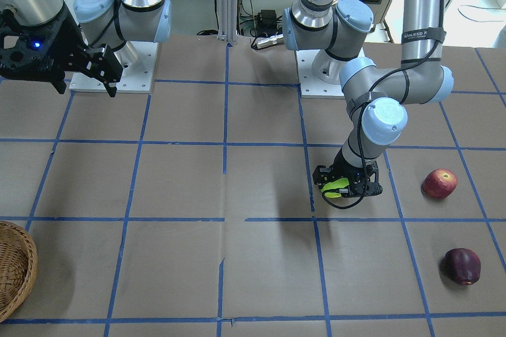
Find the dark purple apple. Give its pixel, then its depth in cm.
(463, 265), 75.7 cm
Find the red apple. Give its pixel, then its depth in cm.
(438, 183), 87.0 cm
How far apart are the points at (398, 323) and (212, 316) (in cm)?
42.6
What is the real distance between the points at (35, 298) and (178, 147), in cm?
50.2
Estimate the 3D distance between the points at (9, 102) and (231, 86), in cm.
68.8
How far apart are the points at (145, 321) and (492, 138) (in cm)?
113.4
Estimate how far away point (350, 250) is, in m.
0.829
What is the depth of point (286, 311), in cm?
74.7
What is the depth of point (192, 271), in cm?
78.4
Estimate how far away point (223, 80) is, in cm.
109.4
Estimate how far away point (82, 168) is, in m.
0.908
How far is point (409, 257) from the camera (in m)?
0.829
